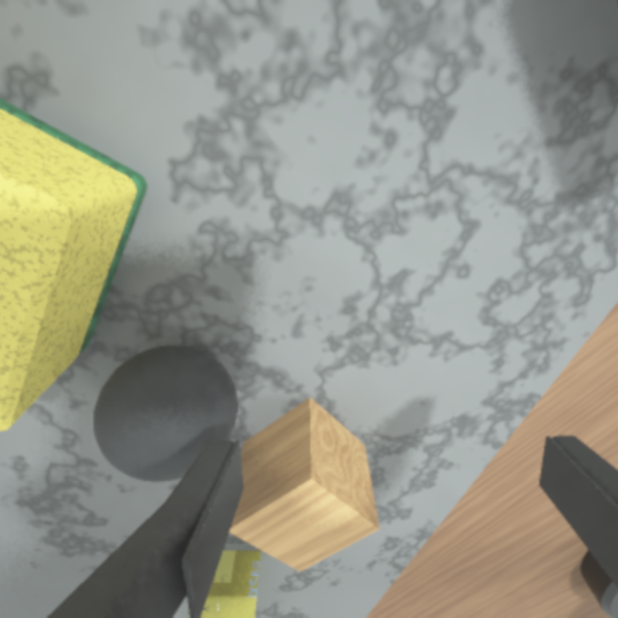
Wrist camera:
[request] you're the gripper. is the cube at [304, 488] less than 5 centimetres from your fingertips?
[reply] Yes.
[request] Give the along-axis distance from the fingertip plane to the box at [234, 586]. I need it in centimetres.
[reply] 5.5
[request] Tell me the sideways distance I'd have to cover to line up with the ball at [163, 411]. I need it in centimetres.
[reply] left: 5.8
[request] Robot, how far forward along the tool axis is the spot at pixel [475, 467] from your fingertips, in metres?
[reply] 0.067
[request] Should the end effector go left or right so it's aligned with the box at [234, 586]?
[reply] left
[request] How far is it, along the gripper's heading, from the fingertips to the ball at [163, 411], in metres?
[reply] 0.008
